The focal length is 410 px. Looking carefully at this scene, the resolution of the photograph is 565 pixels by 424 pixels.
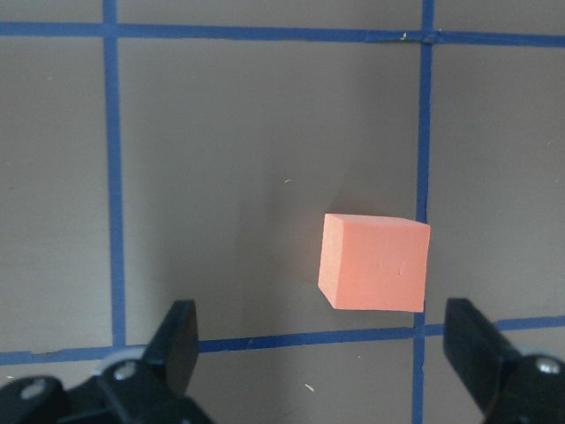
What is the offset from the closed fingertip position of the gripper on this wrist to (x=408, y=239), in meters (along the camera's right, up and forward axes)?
(0.067, 0.019, 0.115)

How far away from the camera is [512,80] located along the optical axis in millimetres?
337

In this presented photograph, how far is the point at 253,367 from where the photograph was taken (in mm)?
330

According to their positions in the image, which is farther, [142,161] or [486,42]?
[486,42]

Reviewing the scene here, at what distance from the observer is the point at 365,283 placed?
0.893 ft

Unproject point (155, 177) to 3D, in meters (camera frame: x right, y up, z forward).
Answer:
(-0.101, 0.024, 0.311)

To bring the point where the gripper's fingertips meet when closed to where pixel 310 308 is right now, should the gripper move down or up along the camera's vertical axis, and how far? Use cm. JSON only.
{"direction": "down", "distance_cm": 4.0}

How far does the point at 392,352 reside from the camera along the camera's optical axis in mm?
343

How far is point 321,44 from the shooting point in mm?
318

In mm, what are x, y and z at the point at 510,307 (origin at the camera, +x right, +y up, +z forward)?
(189, -83, 352)

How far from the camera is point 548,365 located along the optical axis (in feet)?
0.335

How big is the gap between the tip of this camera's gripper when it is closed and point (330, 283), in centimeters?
13.2

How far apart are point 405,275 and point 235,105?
0.175 meters

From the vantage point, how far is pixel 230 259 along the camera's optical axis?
32.2 cm

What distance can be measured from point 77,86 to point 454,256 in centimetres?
32.1

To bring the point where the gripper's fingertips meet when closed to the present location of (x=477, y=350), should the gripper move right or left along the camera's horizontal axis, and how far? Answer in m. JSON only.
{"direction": "right", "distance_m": 0.043}

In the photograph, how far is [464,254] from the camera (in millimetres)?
344

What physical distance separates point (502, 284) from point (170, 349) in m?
0.318

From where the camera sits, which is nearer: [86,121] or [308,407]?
[86,121]

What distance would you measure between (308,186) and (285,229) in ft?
0.124

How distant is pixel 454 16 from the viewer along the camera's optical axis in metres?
0.328

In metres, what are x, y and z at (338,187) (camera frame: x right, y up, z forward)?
(0.039, 0.018, 0.327)

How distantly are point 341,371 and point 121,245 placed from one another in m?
0.201

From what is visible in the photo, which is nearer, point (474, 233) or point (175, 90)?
point (175, 90)

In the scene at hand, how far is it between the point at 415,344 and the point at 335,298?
11.7 cm
